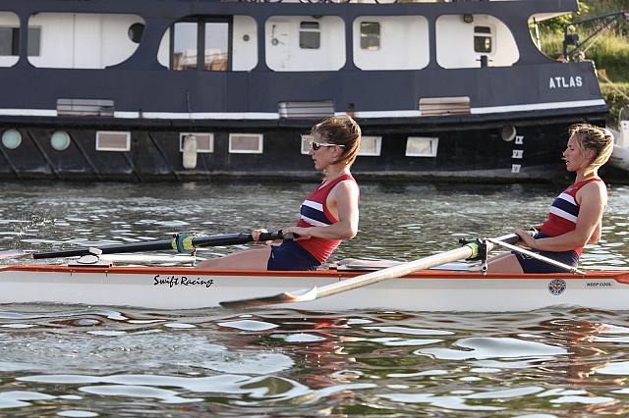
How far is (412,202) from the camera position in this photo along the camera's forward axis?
35860 millimetres

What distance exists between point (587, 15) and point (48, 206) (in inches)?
1533

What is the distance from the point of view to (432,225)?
30351mm

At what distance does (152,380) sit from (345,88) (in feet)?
91.3

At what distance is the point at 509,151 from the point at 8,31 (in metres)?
9.23

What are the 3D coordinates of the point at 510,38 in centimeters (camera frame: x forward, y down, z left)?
(4326, -313, -360)

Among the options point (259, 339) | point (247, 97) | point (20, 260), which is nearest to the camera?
point (259, 339)

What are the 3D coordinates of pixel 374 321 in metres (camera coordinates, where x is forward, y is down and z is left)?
(17.17, 0.82, -0.44)

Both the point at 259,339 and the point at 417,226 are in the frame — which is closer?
the point at 259,339

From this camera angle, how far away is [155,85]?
135 ft

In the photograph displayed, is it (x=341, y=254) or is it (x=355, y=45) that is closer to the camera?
(x=341, y=254)

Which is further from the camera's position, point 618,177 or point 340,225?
point 618,177

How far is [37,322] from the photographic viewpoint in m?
16.7

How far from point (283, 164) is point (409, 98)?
8.24 feet

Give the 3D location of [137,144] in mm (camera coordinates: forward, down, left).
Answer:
(41324, -1129, 3110)

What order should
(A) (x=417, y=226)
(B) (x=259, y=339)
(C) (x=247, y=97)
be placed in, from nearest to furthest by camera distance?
(B) (x=259, y=339) < (A) (x=417, y=226) < (C) (x=247, y=97)

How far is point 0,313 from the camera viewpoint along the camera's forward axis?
56.7 ft

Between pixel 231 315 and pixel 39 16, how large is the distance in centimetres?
2526

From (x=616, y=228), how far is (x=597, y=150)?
42.0 feet

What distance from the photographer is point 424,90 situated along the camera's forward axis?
136ft

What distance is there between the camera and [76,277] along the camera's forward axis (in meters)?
17.7

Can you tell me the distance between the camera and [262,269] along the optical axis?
1771cm

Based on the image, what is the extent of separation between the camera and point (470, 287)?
17.7 meters
